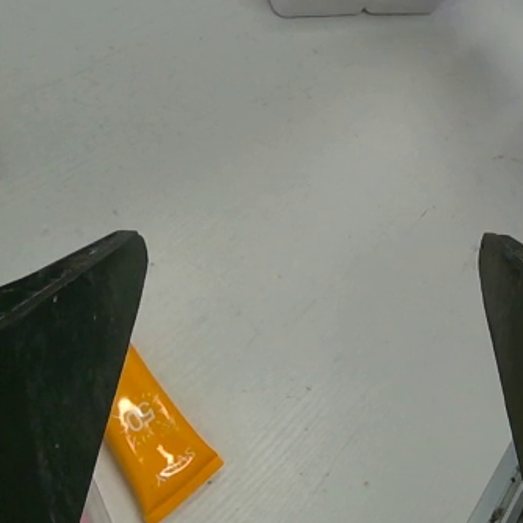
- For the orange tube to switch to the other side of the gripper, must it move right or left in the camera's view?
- Right.
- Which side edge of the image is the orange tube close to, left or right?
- Left.
